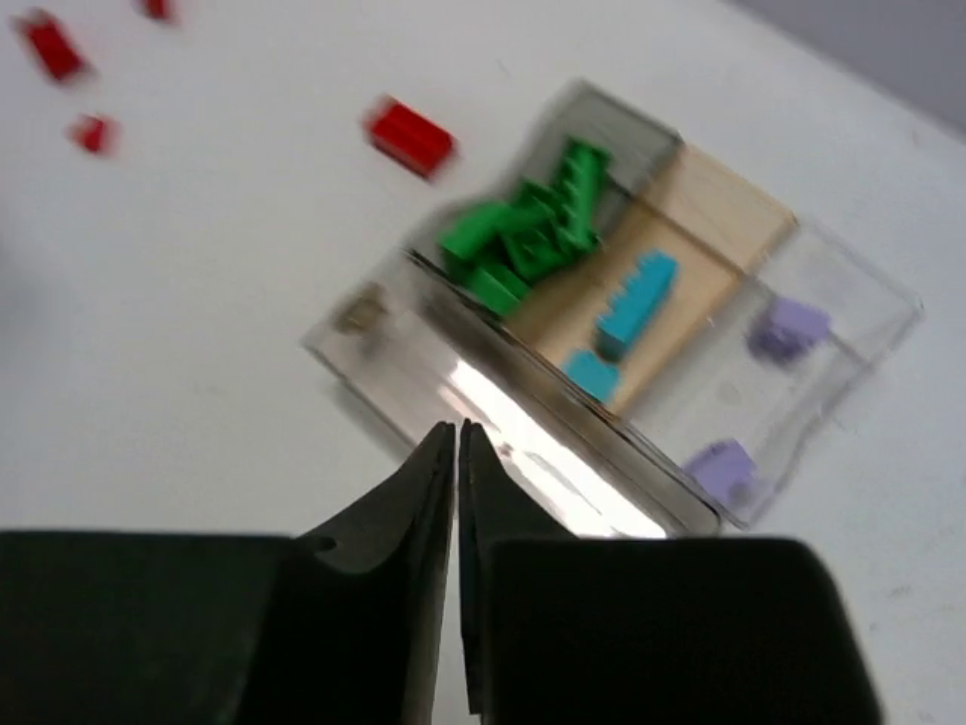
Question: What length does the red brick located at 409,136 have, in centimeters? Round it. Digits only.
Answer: 7

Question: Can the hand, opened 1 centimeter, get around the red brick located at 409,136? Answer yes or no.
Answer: no

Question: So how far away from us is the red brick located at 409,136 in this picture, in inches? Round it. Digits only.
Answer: 17

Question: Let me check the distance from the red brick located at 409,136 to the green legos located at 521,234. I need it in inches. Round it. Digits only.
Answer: 5

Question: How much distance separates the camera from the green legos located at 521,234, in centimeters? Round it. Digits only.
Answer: 35

